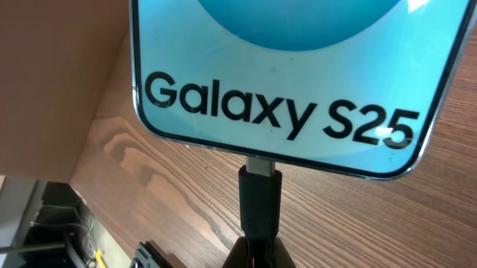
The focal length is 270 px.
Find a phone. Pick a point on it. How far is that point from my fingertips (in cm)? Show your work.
Where the fingertips would meet: pixel (259, 249), depth ≈ 9.5 cm
Phone: pixel (297, 82), depth ≈ 6.0 cm
Forward = object depth - fingertip depth = 6.0 - 9.5 = -3.5 cm
Right of the fingertips ≈ 0.8 cm
Down from the fingertips ≈ -5.0 cm
Straight-line distance = √(forward² + right² + down²) = √((-3.5)² + 0.8² + (-5.0)²) = 6.2 cm
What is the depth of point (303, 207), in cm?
36.4
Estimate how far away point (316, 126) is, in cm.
6.2
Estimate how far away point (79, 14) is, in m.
0.652
